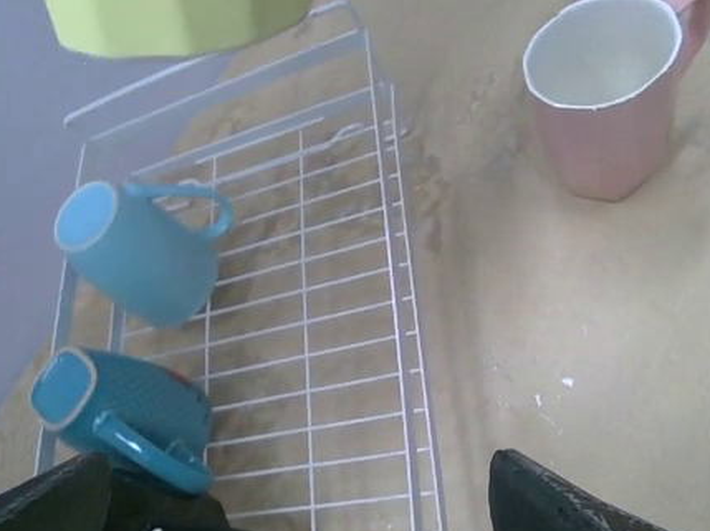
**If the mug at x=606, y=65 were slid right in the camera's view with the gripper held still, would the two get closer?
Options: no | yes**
no

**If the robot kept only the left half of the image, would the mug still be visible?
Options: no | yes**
no

